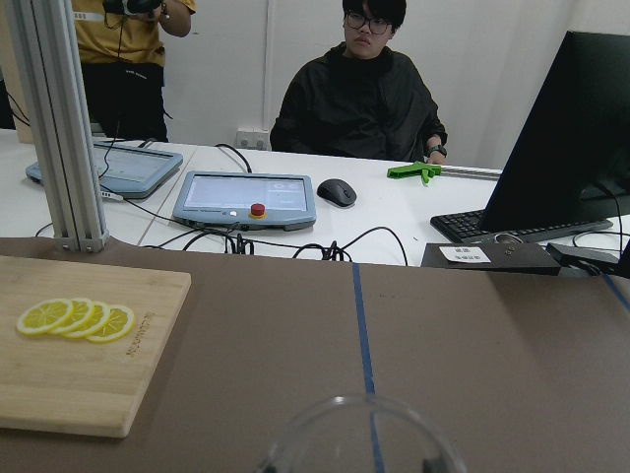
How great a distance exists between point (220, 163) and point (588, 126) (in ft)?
2.81

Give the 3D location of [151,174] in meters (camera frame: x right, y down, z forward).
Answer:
(-0.382, -0.139, 1.054)

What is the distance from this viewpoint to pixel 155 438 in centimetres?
42.7

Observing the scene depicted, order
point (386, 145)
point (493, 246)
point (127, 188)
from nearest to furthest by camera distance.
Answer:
point (493, 246) < point (127, 188) < point (386, 145)

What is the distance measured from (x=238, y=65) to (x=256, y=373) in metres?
2.15

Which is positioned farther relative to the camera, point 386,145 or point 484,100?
point 484,100

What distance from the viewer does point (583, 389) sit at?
1.727 feet

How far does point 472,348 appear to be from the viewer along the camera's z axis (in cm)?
56.7

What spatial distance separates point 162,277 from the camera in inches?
23.59

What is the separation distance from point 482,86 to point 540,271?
194.8cm

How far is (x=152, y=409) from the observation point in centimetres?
45.2

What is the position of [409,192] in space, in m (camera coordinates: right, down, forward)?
(0.242, -0.109, 1.174)

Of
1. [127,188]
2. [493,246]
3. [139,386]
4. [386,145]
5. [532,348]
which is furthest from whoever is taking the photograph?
[386,145]

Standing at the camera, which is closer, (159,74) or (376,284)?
(376,284)

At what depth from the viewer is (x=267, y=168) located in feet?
4.00

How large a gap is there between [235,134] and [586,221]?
2.04m

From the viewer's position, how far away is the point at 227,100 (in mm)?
2448

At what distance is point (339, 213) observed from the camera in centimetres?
104.6

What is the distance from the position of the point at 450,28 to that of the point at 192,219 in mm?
1967

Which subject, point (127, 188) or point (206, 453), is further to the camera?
point (127, 188)

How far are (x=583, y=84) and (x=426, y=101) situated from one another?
1077 mm

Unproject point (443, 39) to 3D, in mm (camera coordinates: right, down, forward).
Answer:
(654, -1003, 2341)

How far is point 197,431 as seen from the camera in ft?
1.43
